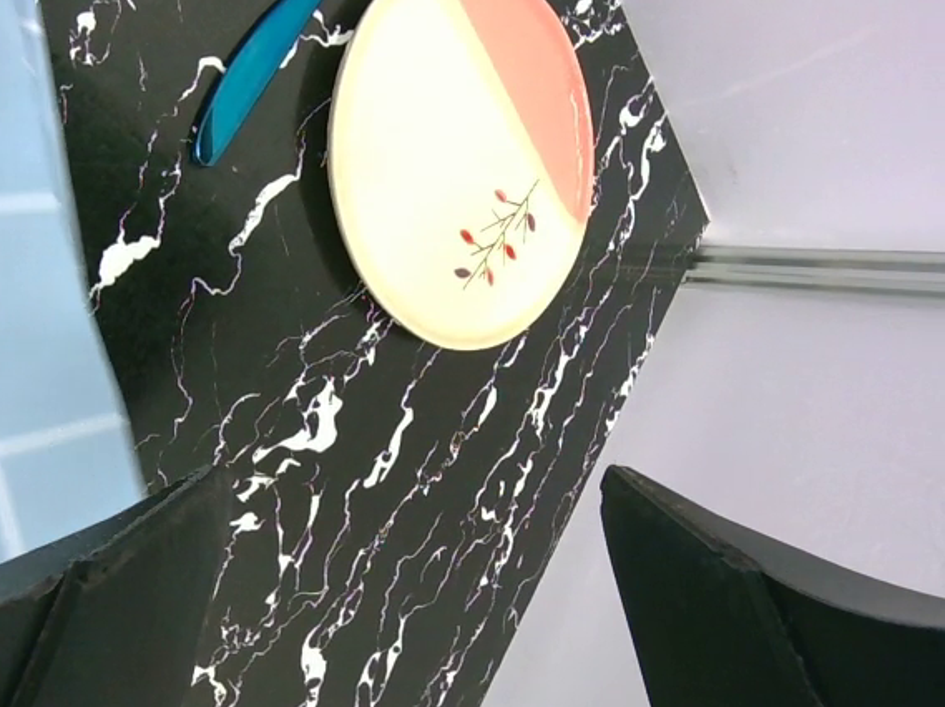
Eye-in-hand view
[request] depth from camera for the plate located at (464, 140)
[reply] 14.2in or so.
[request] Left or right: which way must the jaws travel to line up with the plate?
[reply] Easy: right.
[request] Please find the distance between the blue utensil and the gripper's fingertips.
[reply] Looks like 8.6in.
